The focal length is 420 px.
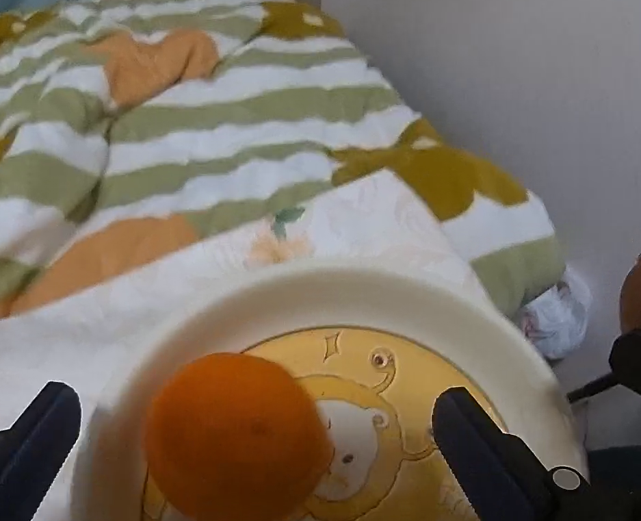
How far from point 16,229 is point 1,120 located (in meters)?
0.298

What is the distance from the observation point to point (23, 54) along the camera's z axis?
575 mm

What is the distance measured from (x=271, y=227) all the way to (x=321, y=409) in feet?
0.341

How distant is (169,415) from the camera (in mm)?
110

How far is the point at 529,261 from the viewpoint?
1.364 ft

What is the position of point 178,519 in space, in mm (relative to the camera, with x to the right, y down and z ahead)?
(-49, 95, 126)

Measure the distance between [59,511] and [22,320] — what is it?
0.343 feet

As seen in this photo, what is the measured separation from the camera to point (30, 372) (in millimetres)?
147

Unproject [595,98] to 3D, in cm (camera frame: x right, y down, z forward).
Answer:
(43.0, -24.2, 50.9)

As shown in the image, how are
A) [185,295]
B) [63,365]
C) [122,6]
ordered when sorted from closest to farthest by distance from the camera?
1. [63,365]
2. [185,295]
3. [122,6]

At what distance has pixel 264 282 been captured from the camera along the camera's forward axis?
16.2 cm

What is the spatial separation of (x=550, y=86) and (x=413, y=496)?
665 millimetres

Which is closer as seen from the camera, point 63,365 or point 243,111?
point 63,365

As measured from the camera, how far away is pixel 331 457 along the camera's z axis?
0.505 feet

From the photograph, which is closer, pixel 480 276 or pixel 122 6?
pixel 480 276

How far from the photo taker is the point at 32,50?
580 mm

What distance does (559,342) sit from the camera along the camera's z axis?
601mm

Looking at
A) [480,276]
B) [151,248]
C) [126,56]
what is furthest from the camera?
[126,56]

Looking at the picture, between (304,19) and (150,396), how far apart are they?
887 mm

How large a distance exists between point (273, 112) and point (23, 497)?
0.593 m

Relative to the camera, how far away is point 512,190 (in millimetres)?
436

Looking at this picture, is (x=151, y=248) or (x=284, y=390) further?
(x=151, y=248)

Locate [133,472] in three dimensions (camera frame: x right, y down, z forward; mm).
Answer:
(-64, 75, 124)
